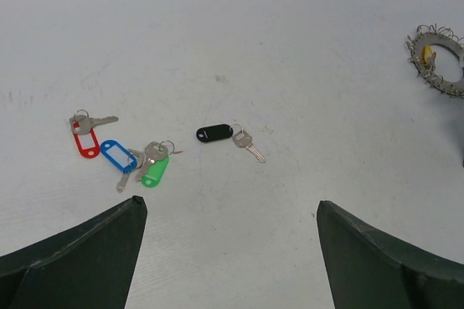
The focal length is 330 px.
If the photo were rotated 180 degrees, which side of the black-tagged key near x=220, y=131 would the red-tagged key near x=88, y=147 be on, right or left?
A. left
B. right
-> B
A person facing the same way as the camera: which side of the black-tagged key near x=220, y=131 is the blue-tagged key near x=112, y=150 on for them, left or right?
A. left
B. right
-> A
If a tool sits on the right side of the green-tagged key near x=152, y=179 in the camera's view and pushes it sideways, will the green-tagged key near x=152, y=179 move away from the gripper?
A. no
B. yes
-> B
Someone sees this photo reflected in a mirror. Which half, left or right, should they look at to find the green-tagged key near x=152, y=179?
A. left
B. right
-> B
